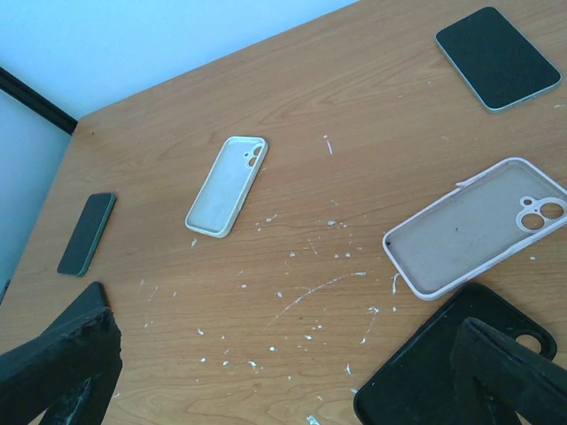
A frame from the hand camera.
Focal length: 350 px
How much further along its pointing direction must the tool tip go to reach the level of the pale phone case seen at (507, 207) (mm)? 208 mm.
What's the sideways correction so the jaws line up with the pale phone case seen at (507, 207) (mm)? 197 mm right.
